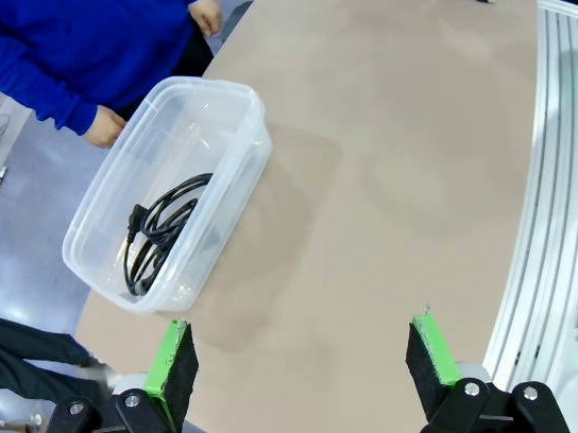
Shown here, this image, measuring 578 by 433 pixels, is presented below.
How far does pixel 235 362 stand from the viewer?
1.575ft

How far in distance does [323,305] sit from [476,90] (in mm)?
396

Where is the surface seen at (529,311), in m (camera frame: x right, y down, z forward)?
(0.378, 0.148, 0.510)

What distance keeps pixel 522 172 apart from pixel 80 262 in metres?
0.634

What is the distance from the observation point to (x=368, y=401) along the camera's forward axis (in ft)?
1.348

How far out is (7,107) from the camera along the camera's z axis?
2.933m

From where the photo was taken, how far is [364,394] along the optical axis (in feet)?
1.364

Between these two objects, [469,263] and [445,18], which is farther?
[445,18]

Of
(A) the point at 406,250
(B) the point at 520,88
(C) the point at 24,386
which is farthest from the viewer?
(C) the point at 24,386

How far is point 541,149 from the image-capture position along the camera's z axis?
1.966ft

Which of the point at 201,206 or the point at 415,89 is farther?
the point at 415,89

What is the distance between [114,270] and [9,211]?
2.441m

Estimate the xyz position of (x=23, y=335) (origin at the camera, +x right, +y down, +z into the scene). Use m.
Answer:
(-1.070, 0.469, 1.234)

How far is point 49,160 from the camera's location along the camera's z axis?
228.6cm

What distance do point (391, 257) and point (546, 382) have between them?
1.101 feet

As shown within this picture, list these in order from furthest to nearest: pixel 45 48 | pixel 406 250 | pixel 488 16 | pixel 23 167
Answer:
pixel 23 167
pixel 45 48
pixel 488 16
pixel 406 250

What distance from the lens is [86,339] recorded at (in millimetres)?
573

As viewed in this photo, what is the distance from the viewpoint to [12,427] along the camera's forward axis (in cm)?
143.9

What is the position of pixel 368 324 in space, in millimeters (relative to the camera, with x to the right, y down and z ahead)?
(96, 131, 448)

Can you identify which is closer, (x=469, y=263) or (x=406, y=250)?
(x=469, y=263)

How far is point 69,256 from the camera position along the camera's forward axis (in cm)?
49.4

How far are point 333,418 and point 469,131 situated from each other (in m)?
0.429

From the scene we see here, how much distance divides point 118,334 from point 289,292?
0.294 m
